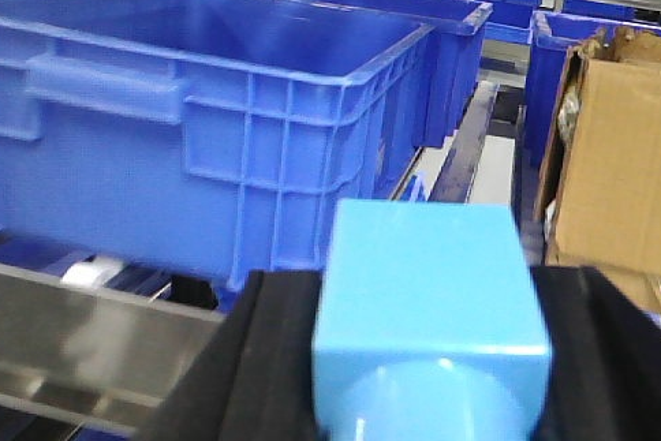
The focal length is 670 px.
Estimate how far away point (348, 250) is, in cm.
9.7
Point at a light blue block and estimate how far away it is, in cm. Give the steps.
Pixel: (433, 351)
Endpoints: (314, 342), (548, 342)
Apparent span = 548 - 314 = 234 px
True span ≈ 2.9 cm
Distance from the camera = focal length × true span / apparent span = 670 × 2.9 / 234 = 8.3 cm
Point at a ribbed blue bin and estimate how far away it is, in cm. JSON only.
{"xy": [165, 133], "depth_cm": 44.4}
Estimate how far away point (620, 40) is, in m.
0.712
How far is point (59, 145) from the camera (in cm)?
45.8
